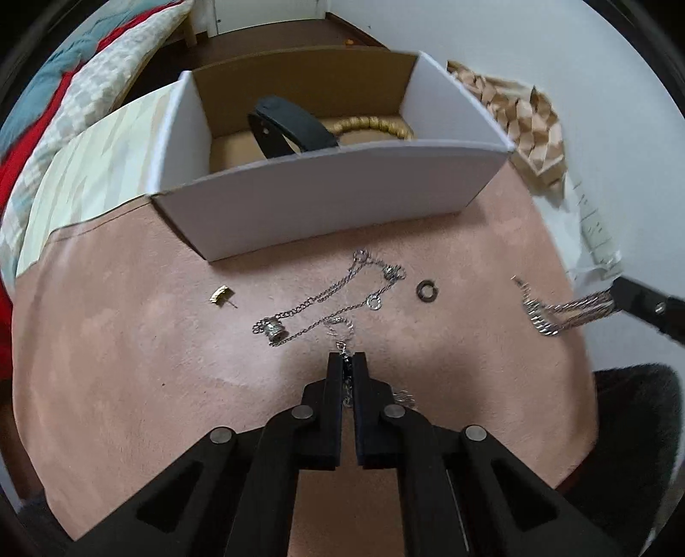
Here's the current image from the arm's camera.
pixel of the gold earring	(221, 296)
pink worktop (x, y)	(128, 343)
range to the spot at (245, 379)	5.0 inches
